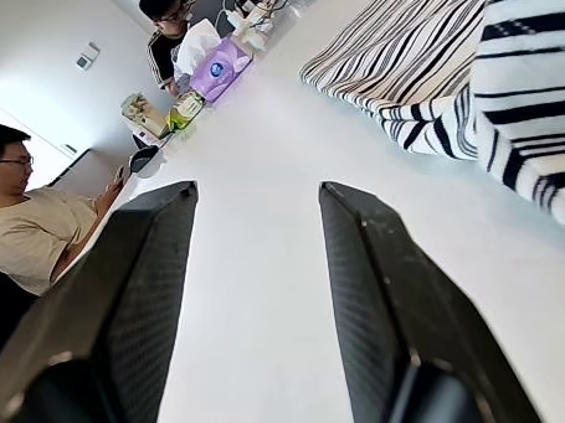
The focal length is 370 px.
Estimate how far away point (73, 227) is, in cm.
139.3
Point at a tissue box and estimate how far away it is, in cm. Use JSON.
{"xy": [226, 61], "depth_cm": 72.7}
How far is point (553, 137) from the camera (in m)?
0.077
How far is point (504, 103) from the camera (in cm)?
8.3
